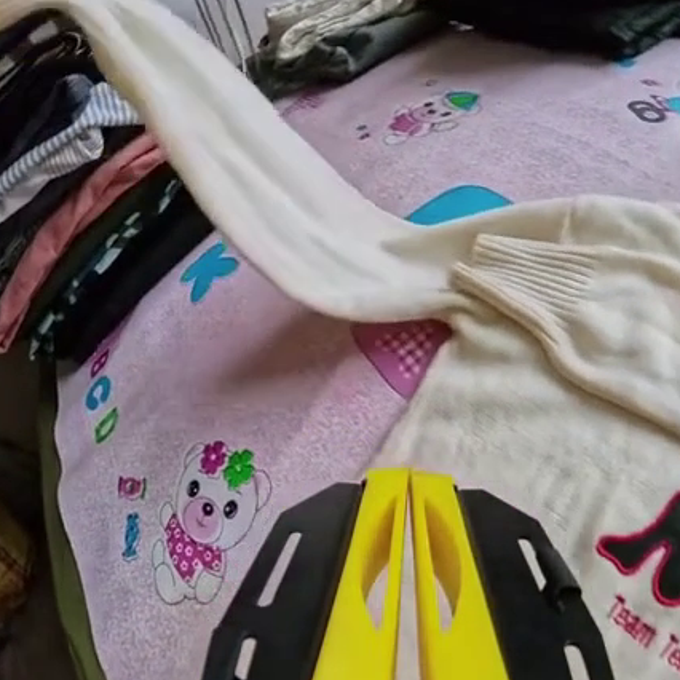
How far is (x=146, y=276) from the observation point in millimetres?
580

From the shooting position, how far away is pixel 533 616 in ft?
0.202

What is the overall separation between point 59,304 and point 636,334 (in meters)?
0.614

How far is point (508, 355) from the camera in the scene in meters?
0.290

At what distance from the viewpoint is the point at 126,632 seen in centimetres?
31.1

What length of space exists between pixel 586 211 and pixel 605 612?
0.283 metres

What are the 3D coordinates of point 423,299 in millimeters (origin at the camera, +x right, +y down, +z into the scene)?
(61, -31, 329)

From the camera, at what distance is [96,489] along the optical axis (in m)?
0.422

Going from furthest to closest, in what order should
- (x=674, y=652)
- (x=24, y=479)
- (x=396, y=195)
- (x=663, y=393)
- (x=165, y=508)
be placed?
(x=24, y=479) → (x=396, y=195) → (x=165, y=508) → (x=663, y=393) → (x=674, y=652)

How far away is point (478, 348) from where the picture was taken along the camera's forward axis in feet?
0.992

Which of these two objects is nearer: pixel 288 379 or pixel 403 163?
pixel 288 379

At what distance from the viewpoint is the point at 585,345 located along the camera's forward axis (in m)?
0.264

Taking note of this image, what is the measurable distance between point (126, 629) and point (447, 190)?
0.506 m

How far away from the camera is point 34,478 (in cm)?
177.8

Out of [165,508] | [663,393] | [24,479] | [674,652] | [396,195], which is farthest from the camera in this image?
[24,479]

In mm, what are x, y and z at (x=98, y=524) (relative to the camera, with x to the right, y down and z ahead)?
(-252, 169, 395)

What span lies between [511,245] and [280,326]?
0.713ft

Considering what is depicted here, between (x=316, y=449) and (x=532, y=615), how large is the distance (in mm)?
273

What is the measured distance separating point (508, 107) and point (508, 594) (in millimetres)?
568

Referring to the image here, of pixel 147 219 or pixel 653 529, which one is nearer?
pixel 653 529

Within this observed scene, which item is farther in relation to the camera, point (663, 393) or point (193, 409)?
point (193, 409)

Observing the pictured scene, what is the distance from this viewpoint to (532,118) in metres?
0.465

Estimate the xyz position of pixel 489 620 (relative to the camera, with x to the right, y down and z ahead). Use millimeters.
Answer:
(25, 46, 62)
